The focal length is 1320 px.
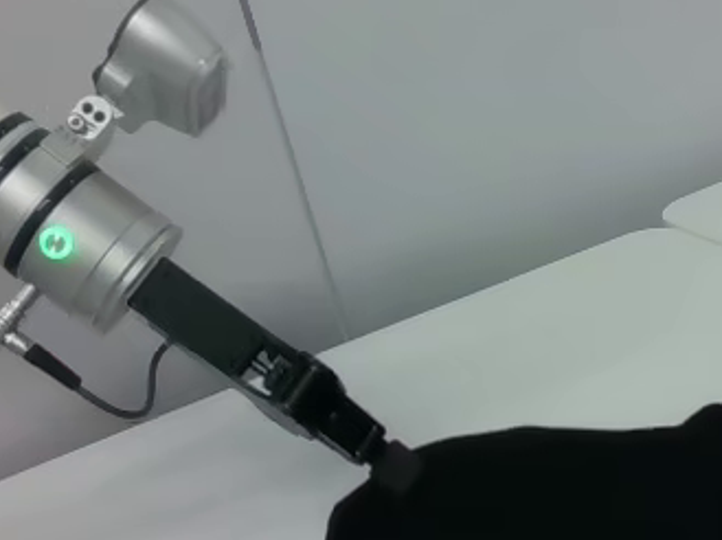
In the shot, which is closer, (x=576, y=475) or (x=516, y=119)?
(x=576, y=475)

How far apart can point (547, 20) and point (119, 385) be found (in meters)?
0.367

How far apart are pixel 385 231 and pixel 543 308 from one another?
14.9 cm

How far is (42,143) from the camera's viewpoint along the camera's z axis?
55.9 cm

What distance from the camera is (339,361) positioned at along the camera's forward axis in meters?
0.809

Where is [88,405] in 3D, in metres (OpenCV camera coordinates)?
(-0.173, 0.086, 0.869)

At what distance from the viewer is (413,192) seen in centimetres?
89.3

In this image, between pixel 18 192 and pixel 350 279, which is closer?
pixel 18 192

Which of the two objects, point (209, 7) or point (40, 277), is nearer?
point (40, 277)

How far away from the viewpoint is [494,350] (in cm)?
75.4

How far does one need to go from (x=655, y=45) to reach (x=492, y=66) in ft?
0.381

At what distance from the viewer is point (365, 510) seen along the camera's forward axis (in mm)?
618

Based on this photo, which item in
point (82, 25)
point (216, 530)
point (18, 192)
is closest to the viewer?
point (18, 192)

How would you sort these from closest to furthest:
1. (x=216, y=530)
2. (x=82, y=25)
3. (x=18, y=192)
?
(x=18, y=192) → (x=216, y=530) → (x=82, y=25)

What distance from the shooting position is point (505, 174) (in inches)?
35.51

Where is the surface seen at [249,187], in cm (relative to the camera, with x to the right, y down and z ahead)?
(-7.2, -5.4, 86.9)

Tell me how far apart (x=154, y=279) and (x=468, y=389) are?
22.2 centimetres

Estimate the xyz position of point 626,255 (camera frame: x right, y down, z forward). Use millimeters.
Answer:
(168, -9, 830)

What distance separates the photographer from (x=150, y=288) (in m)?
0.560

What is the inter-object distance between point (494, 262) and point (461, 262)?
2.4 cm

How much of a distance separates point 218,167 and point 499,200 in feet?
0.632

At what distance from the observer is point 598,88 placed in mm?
895

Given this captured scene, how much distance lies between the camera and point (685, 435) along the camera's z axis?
597 mm
